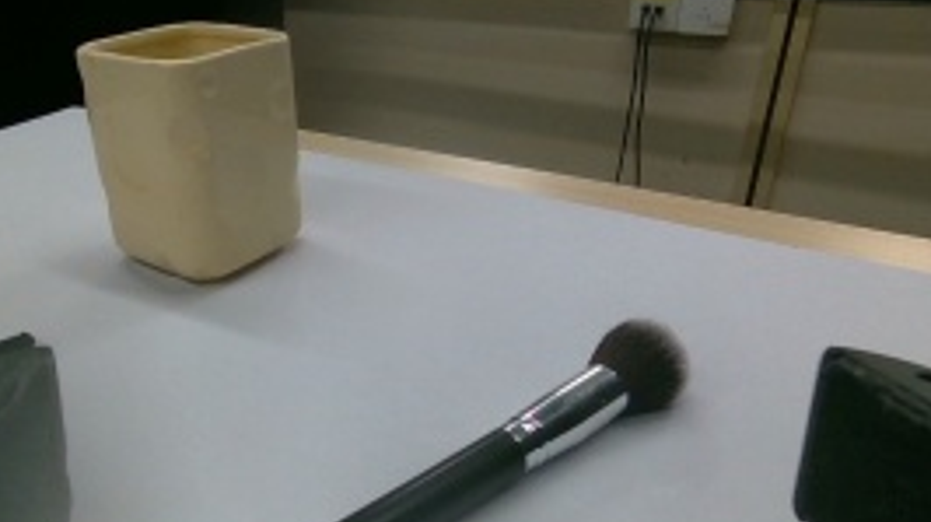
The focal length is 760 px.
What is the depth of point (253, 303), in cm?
35.9
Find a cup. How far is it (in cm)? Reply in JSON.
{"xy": [190, 103], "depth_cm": 32.8}
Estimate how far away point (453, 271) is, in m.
0.381
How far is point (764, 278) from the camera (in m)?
0.366
